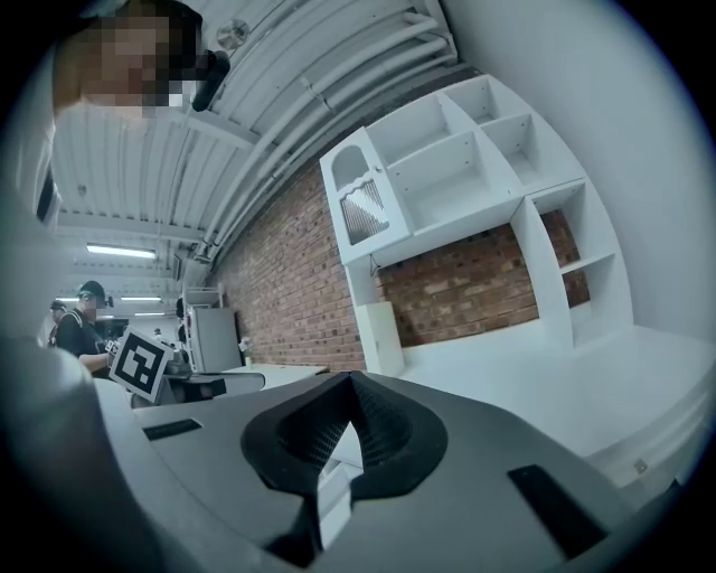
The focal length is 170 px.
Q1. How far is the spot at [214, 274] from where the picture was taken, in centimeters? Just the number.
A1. 259.8

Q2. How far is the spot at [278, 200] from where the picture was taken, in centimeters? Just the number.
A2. 149.0

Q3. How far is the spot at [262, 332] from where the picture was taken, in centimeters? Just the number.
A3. 157.4

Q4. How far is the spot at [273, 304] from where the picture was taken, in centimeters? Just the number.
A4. 146.0

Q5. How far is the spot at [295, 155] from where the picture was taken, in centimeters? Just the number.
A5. 117.4

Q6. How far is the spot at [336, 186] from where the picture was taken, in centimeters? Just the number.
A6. 71.6

